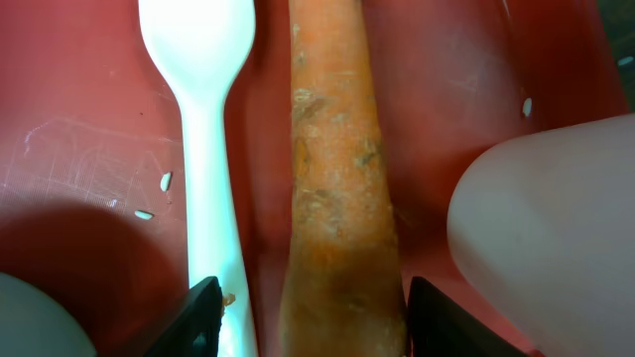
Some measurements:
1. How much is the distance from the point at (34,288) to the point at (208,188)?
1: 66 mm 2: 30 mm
1
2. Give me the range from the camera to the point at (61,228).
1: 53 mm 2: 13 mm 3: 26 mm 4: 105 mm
4
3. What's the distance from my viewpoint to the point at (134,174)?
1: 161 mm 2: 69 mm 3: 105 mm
3
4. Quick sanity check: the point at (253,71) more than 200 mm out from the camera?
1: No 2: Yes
1
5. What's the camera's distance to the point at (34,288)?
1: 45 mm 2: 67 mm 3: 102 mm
3
